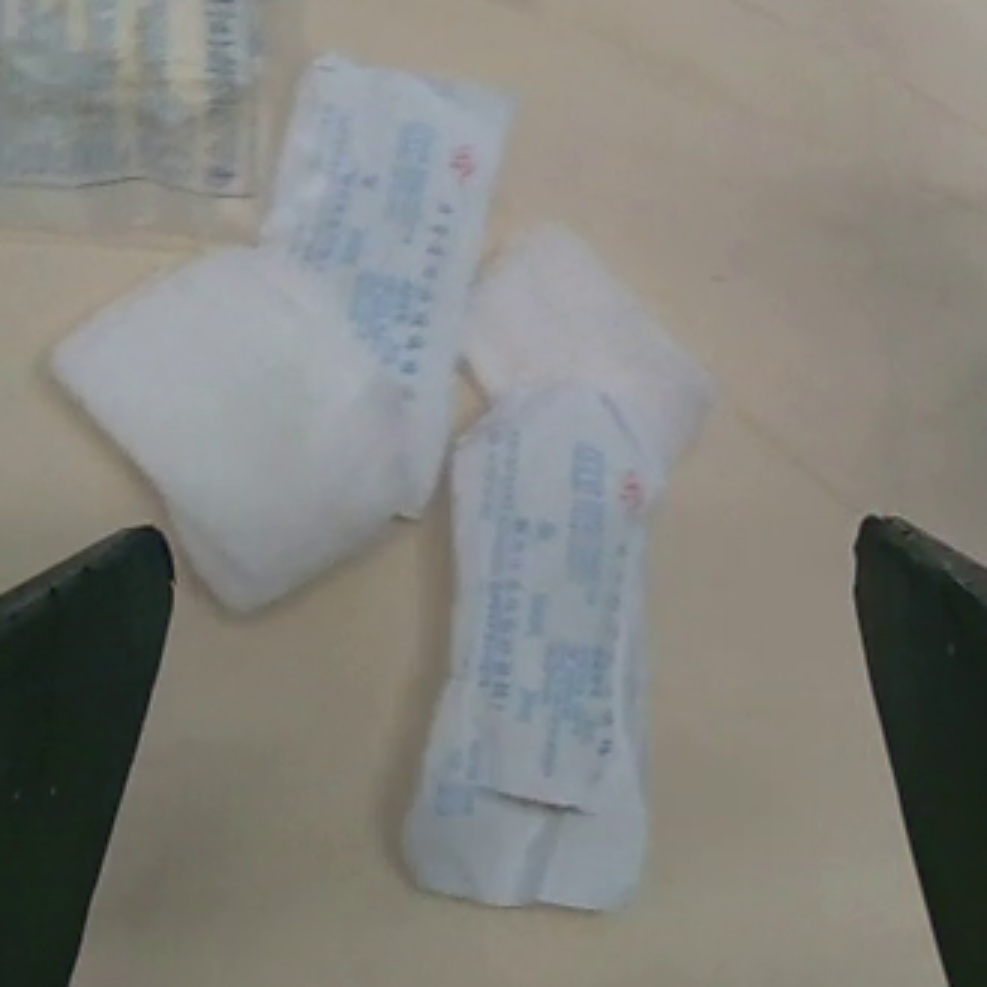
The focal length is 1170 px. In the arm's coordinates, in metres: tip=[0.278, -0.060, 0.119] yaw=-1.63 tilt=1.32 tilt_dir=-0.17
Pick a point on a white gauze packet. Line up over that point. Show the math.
White gauze packet: pixel (529, 814)
Going straight down, the gripper lands at: (329, 680)
Gap right in the picture: about 0.042 m
Gap up in the picture: about -0.025 m
Picture right, in the arm's axes = (cos(yaw), sin(yaw)) = (cos(-1.63), sin(-1.63)) = (-0.059, -0.998)
Picture up, in the arm's axes = (-sin(yaw), cos(yaw)) = (0.998, -0.059)
Move = gap right * picture right + gap up * picture up = 0.042 * (-0.059, -0.998) + (-0.025) * (0.998, -0.059) = (-0.027, -0.040) m
Target = tip + move = (0.278, -0.060) + (-0.027, -0.040) = (0.251, -0.100) m
Distance to move = sqrt((-0.027)^2 + (-0.040)^2) = 0.048 m
Lined up before the move (within 0.02 m)? 0.048 >= 0.02, so no
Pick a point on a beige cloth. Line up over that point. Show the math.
Beige cloth: pixel (913, 184)
Going straight down, the gripper lands at: (329, 680)
Gap right in the picture: about 0.170 m
Gap up in the picture: about 0.162 m
Picture right, in the arm's axes = (cos(yaw), sin(yaw)) = (cos(-1.63), sin(-1.63)) = (-0.059, -0.998)
Picture up, in the arm's axes = (-sin(yaw), cos(yaw)) = (0.998, -0.059)
Move = gap right * picture right + gap up * picture up = 0.170 * (-0.059, -0.998) + 0.162 * (0.998, -0.059) = (0.152, -0.179) m
Target = tip + move = (0.278, -0.060) + (0.152, -0.179) = (0.430, -0.239) m
Distance to move = sqrt(0.152^2 + (-0.179)^2) = 0.235 m
Lined up before the move (within 0.02 m)? 0.235 >= 0.02, so no
